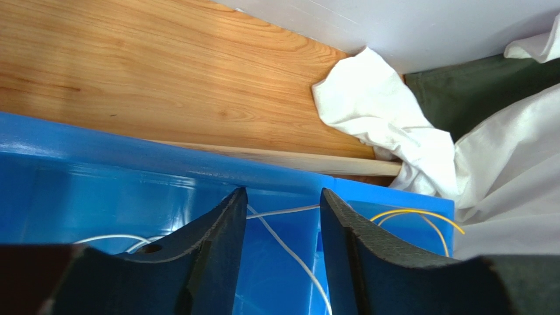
depth reading for the white cloth at (388, 124) (metres):
0.31
measured distance the white cloth at (388, 124) to the point at (462, 109) (metres):
0.16
deeper object, the point at (414, 238) vs the point at (220, 289):
point at (414, 238)
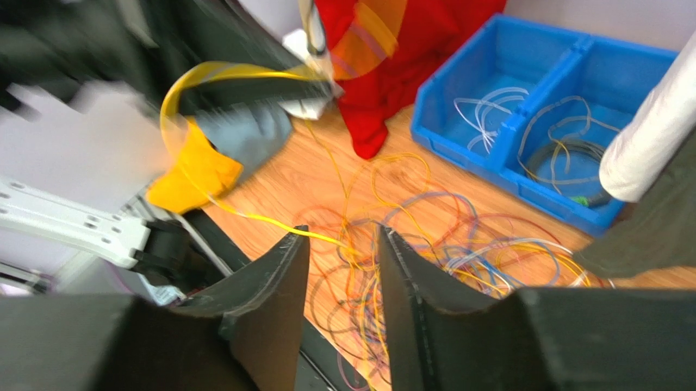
depth reading for the point at (161, 67) (metres):
0.20
measured distance the point at (244, 143) to the point at (161, 67) (metres):
0.48
deeper object, the point at (163, 270) vs the point at (349, 190):
point at (349, 190)
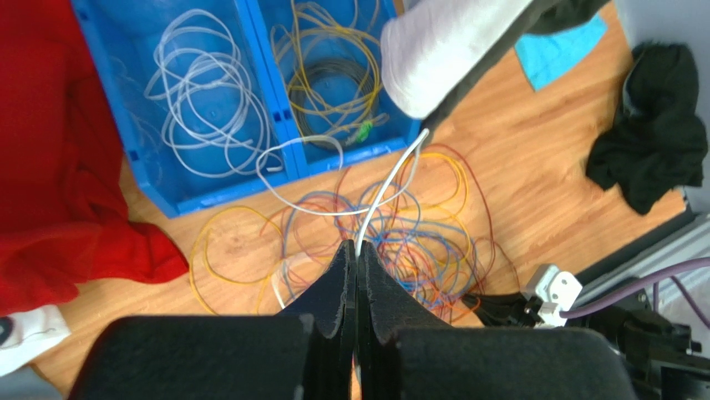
depth reading for the point at (226, 172) (metres):
0.45
measured distance the point at (616, 184) to the point at (172, 38) (metres):
0.69
deeper object, the point at (172, 38) vs the point at (468, 263):
point at (468, 263)
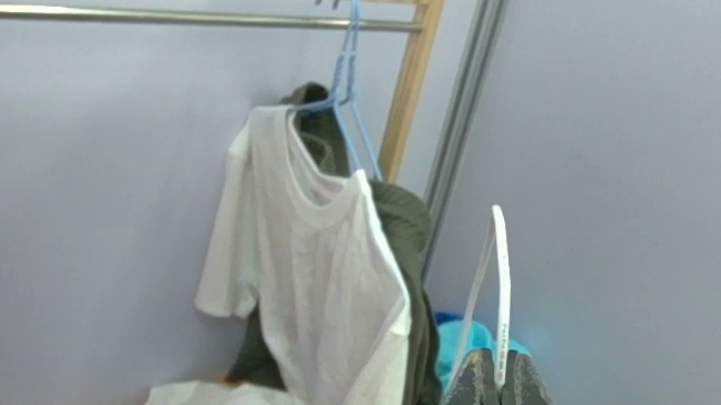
depth reading for the point at (561, 190) (metres):
0.98
measured distance the point at (561, 190) to the point at (511, 36) (metres):
0.23
deeper object, the point at (513, 254) vs the point at (709, 10):
point at (513, 254)
